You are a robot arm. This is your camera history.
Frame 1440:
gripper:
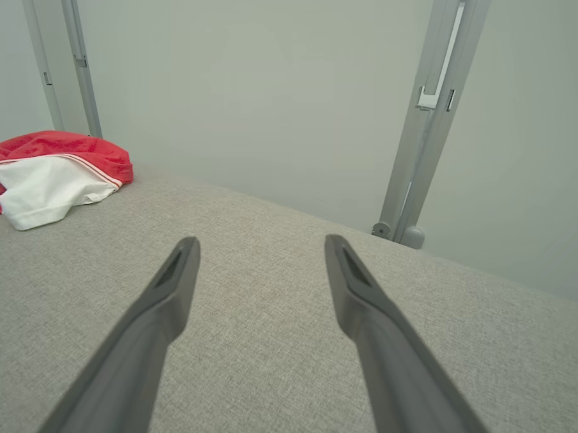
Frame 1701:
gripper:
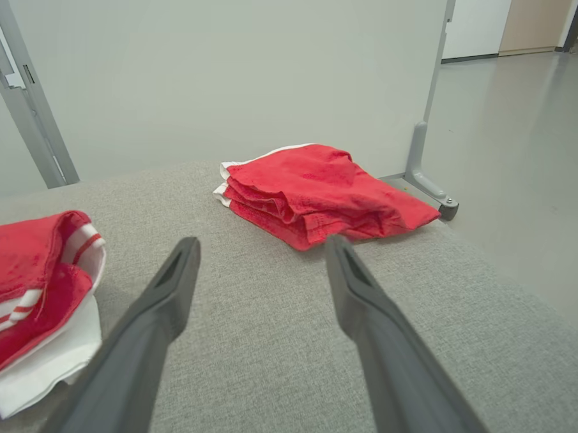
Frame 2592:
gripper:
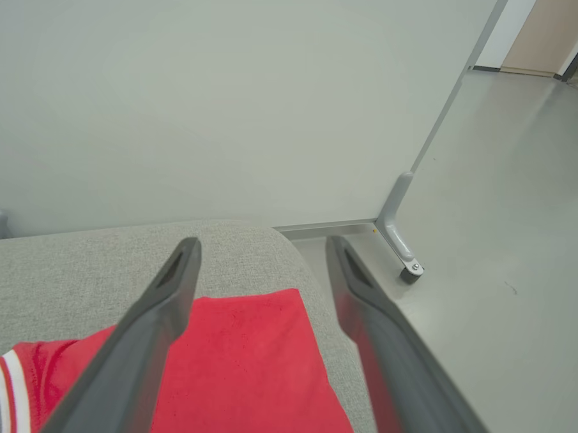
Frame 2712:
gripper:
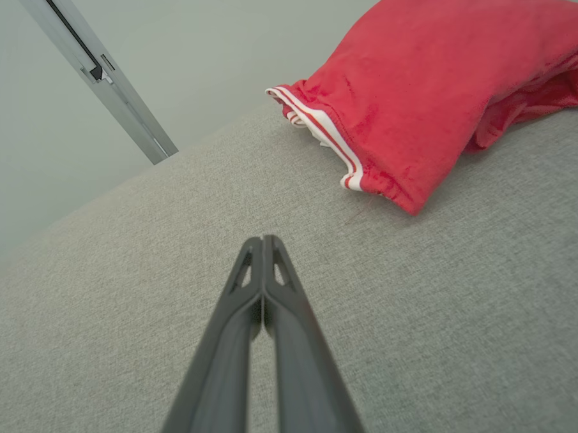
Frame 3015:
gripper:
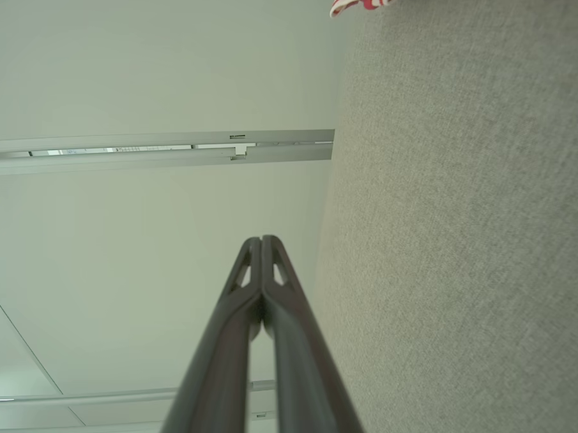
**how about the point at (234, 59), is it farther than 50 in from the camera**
No.

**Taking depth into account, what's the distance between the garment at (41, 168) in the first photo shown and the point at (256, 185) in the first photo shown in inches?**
19.9 in.

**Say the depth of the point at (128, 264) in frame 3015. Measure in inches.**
32.7 in.

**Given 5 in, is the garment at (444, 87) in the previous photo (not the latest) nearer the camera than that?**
No.

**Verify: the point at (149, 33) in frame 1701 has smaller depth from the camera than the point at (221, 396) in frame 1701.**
No.

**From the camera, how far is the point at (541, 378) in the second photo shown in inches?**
8.2 in.

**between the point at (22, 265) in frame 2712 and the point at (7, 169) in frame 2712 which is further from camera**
The point at (7, 169) in frame 2712.

